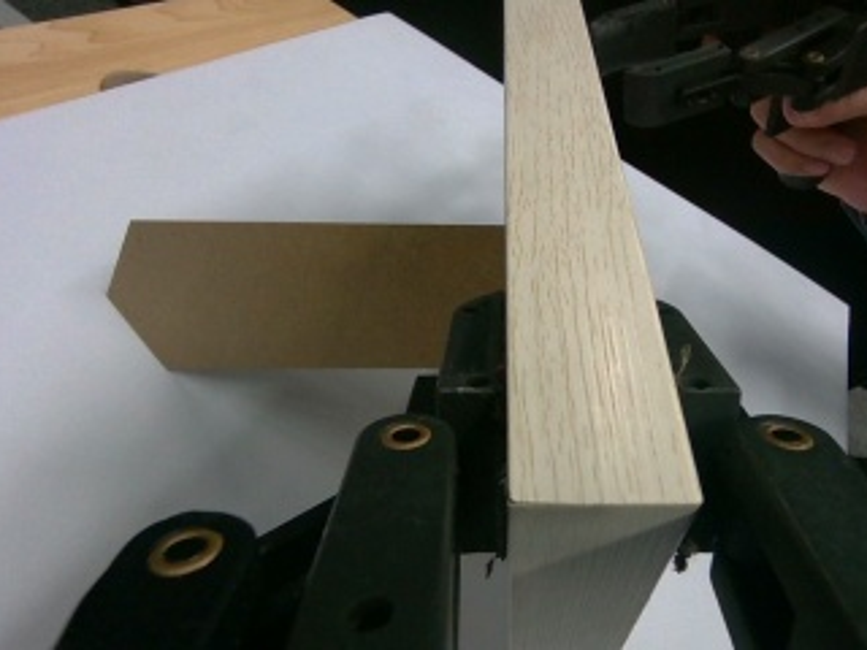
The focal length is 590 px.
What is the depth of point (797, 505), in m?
0.061
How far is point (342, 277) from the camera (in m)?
0.227
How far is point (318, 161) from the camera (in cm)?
37.3
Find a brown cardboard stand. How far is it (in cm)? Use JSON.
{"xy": [299, 293], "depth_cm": 22.9}
